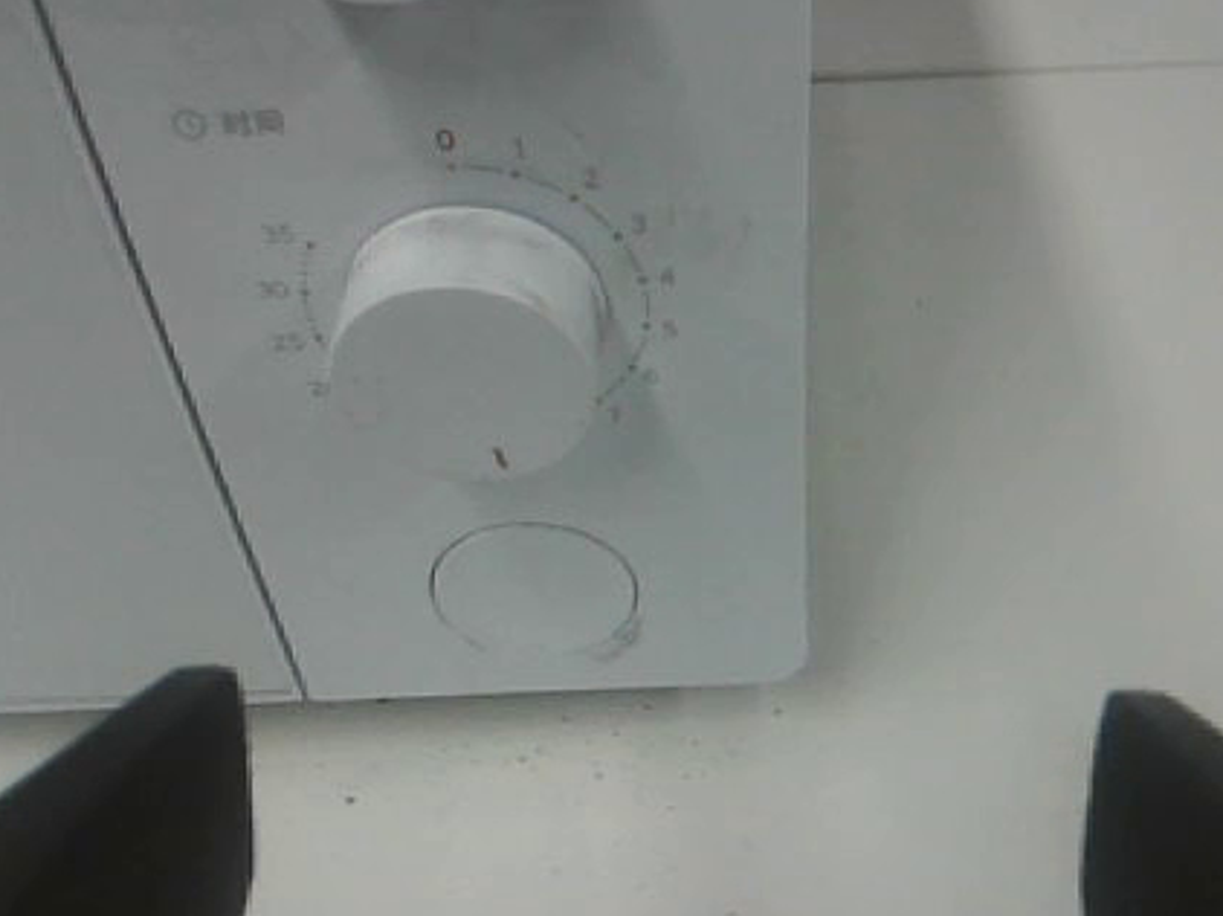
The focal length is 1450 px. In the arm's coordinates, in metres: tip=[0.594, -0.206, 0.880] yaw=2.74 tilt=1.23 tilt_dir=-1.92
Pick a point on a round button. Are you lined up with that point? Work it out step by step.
Round button: at (528, 589)
Where the gripper would land if lowered straight down: below the image
Gap right in the image ~ -0.033 m
Gap up in the image ~ 0.096 m
Image right, in the arm's axes = (cos(yaw), sin(yaw)) = (cos(2.74), sin(2.74)) = (-0.920, 0.391)
Image up, in the arm's axes = (-sin(yaw), cos(yaw)) = (-0.391, -0.920)
Move = gap right * image right + gap up * image up = -0.033 * (-0.920, 0.391) + 0.096 * (-0.391, -0.920) = (-0.007, -0.101) m
Goal = tip + move = (0.594, -0.206) + (-0.007, -0.101) = (0.587, -0.307) m
Distance to move = sqrt((-0.007)**2 + (-0.101)**2) = 0.101 m
Lined up (within 0.02 m)? 0.101 >= 0.02, so no
